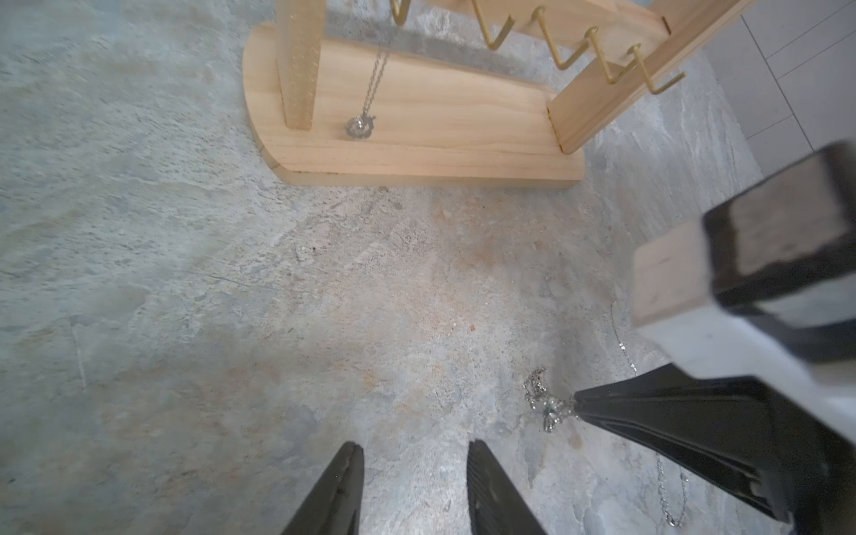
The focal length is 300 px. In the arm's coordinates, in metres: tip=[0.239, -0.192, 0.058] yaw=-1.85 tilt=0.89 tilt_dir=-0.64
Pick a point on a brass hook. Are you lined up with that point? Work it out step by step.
Brass hook: pixel (506, 28)
Going straight down, the gripper lands at: (374, 434)
Error right in the picture ~ 0.032 m
Error up in the picture ~ 0.163 m
Picture right, in the arm's axes = (cos(yaw), sin(yaw)) = (cos(-1.85), sin(-1.85)) = (-0.276, -0.961)
Picture up, in the arm's axes = (-sin(yaw), cos(yaw)) = (0.961, -0.276)
Move = error right * picture right + error up * picture up = 0.032 * (-0.276, -0.961) + 0.163 * (0.961, -0.276) = (0.148, -0.076) m
New position = tip + move = (0.239, -0.192) + (0.148, -0.076) = (0.387, -0.268) m
Distance to move = sqrt(0.148**2 + (-0.076)**2) = 0.166 m
Lined up (within 0.02 m)? 0.166 >= 0.02, so no
